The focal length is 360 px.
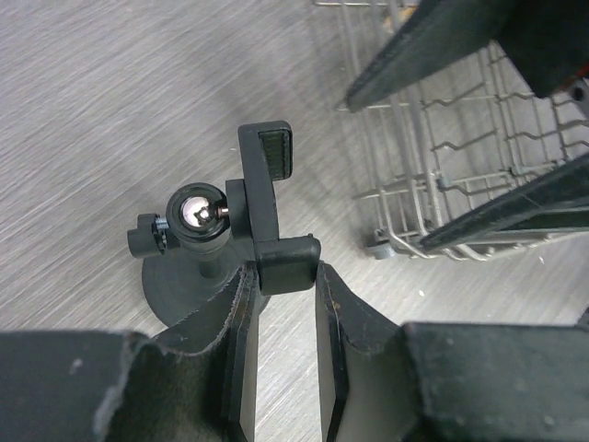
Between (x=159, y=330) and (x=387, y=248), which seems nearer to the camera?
(x=159, y=330)

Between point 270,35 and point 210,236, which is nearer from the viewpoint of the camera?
point 210,236

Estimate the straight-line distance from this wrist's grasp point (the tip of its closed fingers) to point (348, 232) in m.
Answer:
0.234

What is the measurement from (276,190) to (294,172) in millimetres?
26

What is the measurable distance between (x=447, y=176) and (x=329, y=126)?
0.152 meters

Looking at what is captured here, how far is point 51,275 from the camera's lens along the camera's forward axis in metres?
0.291

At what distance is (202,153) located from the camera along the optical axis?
0.337 meters

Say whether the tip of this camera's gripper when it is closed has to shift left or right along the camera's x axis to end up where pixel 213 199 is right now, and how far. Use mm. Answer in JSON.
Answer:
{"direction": "left", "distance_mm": 31}

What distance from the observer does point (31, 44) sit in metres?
0.301

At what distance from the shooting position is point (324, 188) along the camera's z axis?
37.2 cm

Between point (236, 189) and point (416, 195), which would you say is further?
point (416, 195)

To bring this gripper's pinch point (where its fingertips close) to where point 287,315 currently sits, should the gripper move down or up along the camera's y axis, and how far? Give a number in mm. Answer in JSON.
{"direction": "down", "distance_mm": 71}

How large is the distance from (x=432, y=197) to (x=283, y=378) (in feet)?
0.732

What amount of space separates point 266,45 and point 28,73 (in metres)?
0.212

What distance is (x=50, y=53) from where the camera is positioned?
305 mm

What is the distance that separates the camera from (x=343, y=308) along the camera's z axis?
9.3 centimetres

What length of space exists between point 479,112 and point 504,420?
481 mm

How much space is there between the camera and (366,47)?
1.314ft

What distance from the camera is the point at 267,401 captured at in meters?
0.335

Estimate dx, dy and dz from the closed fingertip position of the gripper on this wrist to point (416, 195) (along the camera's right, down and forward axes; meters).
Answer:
(0.086, -0.037, 0.096)

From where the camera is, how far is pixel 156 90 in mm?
329

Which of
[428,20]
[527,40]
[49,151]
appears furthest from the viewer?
[49,151]

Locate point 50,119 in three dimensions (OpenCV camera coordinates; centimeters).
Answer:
(-20.6, -8.7, 30.1)

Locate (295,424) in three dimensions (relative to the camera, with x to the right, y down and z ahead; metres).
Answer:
(0.000, 0.191, 0.342)

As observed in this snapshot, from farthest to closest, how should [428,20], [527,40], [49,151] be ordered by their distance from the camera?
[49,151]
[527,40]
[428,20]

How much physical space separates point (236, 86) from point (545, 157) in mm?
391

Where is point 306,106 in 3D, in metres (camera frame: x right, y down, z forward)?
(0.012, -0.121, 0.374)
